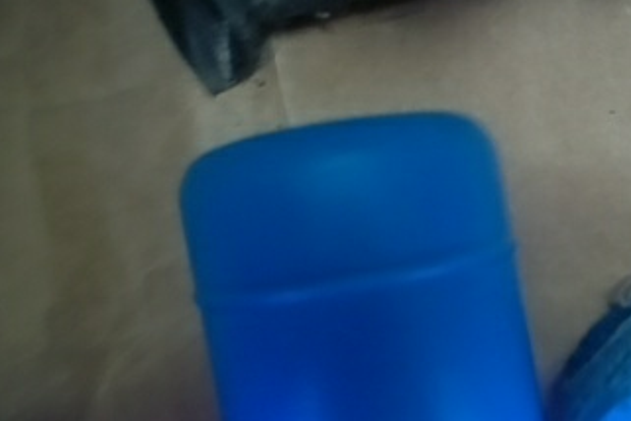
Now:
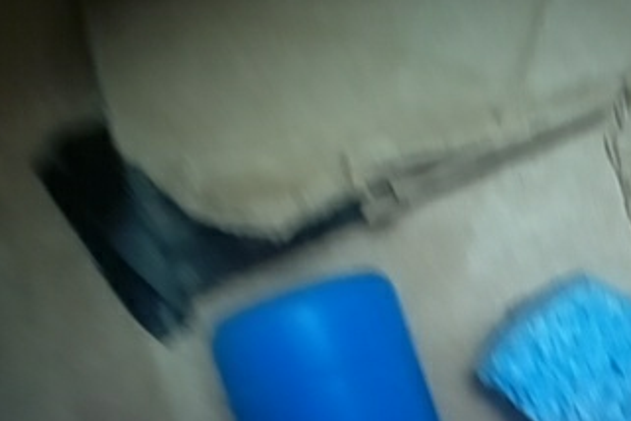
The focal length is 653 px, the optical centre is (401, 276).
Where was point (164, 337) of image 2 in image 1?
[213, 83]
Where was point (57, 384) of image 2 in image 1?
[19, 114]
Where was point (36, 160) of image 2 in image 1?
out of view
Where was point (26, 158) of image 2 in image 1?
out of view
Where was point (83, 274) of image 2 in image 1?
out of view
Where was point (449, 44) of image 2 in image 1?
out of view
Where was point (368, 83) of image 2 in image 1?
out of view
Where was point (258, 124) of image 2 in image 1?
out of view
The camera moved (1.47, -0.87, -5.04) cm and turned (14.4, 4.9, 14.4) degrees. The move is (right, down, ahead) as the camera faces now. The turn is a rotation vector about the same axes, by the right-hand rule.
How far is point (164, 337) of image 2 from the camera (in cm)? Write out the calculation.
Same point in image 1: (213, 83)
Lens distortion: small
Corrected for the turn = (213, 83) rotated by (-14.4, -4.9, -14.4) degrees = (136, 307)
Shift in y = 307 - 337 = -30 px
Pixels from centre = 307 - 276 = 31 px
Depth = (focal length · move down - pixels from centre · move ahead) / shift = (653 · (-0.87) - 31 · (-5.04)) / (-30) = (-568.11 - (-156.24)) / (-30) = -411.87 / (-30) = 13.7 cm
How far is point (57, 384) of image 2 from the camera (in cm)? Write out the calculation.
Same point in image 1: (19, 114)
Lens distortion: too large to triangulate
Depth ≈ 11.4 cm
